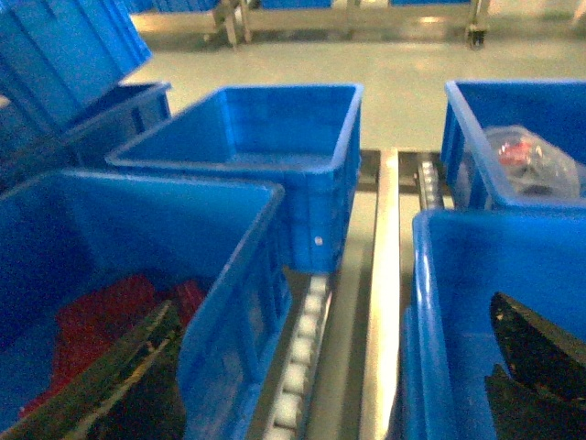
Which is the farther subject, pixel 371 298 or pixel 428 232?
pixel 371 298

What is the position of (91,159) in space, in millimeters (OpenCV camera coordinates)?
(-388, -127, 680)

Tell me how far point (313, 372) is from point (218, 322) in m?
0.18

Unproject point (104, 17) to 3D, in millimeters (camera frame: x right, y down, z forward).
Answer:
(-372, -400, 698)

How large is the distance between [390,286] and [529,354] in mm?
407

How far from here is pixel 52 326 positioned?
47.5cm

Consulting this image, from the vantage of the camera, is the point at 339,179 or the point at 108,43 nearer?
the point at 339,179

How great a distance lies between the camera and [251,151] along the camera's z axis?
0.90 m

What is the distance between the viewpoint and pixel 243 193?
41.7 cm

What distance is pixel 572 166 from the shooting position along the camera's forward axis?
0.55 meters

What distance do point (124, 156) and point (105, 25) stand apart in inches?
13.82

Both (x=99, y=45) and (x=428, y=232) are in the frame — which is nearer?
(x=428, y=232)

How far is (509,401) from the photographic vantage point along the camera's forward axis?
0.270 feet

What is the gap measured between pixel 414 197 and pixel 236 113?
0.44m

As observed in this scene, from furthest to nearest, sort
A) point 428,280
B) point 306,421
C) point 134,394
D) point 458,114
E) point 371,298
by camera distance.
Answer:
1. point 458,114
2. point 371,298
3. point 306,421
4. point 428,280
5. point 134,394

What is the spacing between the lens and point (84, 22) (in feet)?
2.15

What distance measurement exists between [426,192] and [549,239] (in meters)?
0.45

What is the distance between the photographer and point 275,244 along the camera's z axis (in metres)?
0.40

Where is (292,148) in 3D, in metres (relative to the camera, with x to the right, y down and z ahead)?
(-0.021, -0.187, 0.873)

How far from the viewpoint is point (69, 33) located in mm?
626

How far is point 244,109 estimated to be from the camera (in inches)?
33.17

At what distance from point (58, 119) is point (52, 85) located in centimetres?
5.3

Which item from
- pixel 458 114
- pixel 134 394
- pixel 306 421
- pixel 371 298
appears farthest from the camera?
pixel 458 114
